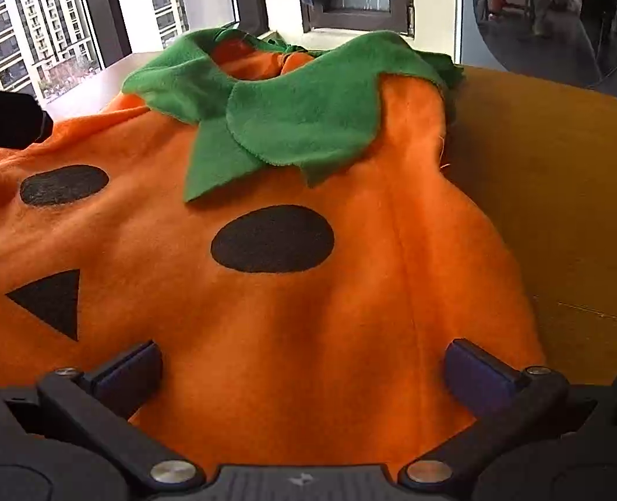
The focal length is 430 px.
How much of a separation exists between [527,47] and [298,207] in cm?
142.9

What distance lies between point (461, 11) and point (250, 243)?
1400 mm

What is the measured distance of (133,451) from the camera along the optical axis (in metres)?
0.062

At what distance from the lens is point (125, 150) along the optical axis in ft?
0.740

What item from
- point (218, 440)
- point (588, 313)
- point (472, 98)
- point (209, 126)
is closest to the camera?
point (218, 440)

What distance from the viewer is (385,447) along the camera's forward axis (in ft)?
0.351

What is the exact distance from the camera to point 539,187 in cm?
23.1

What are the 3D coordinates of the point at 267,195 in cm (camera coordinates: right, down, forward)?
(-1.8, -2.4, 19.2)

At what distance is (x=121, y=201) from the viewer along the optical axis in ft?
0.636

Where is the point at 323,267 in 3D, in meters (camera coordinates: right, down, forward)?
(0.006, 0.006, 0.160)

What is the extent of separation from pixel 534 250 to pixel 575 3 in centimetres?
139.3

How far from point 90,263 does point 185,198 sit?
5.3cm

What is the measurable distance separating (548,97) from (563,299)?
0.232 metres

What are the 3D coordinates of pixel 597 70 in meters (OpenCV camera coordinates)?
(1.005, -0.618, 1.174)

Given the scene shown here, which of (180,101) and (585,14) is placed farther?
(585,14)

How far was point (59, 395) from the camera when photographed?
0.073 m

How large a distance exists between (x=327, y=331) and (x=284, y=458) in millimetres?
46

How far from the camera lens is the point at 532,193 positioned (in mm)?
227

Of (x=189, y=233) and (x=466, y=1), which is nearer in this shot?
(x=189, y=233)

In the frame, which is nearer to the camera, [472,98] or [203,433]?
[203,433]

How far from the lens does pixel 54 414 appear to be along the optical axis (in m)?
0.071

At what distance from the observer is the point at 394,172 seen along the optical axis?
0.205 meters

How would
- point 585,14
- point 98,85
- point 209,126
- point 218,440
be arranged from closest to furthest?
point 218,440 → point 209,126 → point 98,85 → point 585,14
